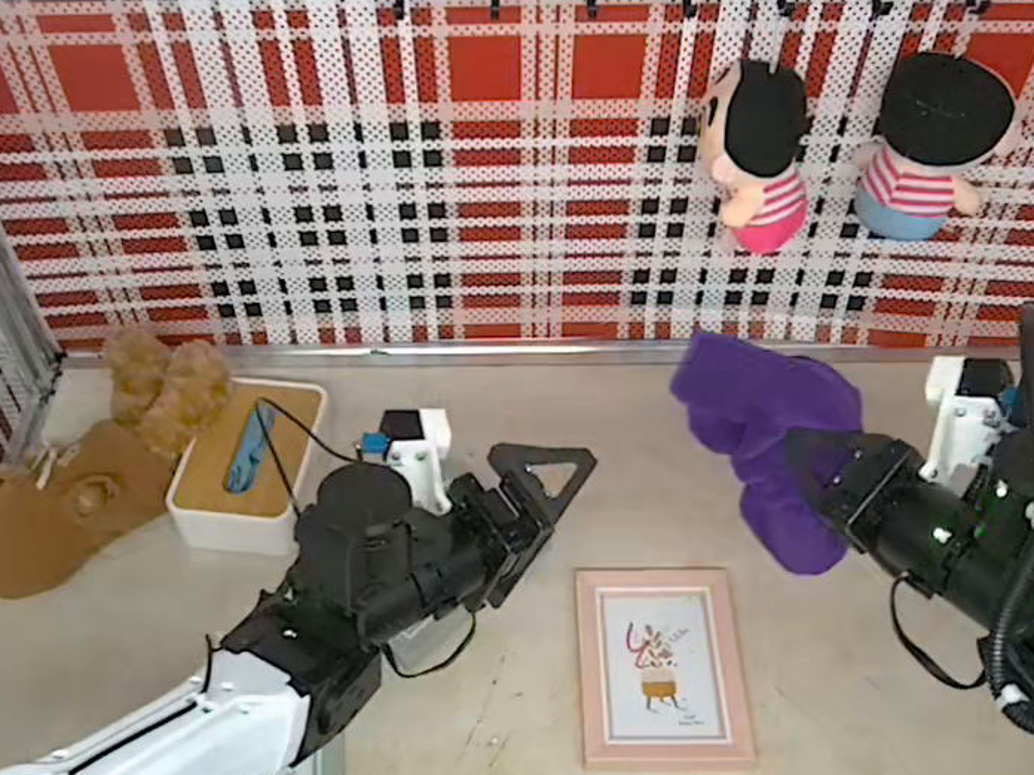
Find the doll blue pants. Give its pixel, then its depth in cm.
(880, 218), 102.5 cm
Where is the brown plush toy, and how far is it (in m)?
(43, 517), 0.982 m
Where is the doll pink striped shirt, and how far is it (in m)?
(752, 113), 0.969 m
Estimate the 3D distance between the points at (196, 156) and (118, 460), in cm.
31.2
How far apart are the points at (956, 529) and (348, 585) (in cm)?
36.1
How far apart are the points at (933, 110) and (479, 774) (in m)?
0.69
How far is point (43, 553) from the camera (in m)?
1.01
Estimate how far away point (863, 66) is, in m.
1.01
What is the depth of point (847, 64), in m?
1.01
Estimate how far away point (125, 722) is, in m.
0.54
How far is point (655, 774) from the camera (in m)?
0.93
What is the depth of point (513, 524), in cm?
71.8
